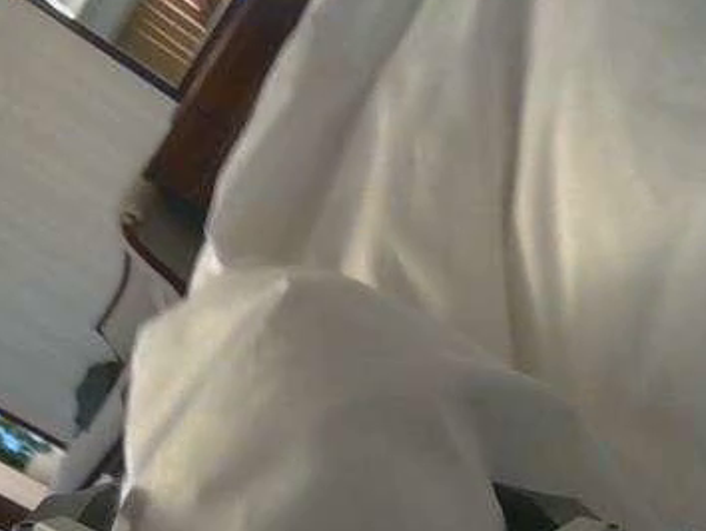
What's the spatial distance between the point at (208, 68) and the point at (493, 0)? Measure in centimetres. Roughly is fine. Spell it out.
two hundred eighty-three centimetres
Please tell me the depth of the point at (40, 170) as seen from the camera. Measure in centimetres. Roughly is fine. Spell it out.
three hundred eighty-four centimetres
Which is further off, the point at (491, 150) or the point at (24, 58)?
the point at (24, 58)
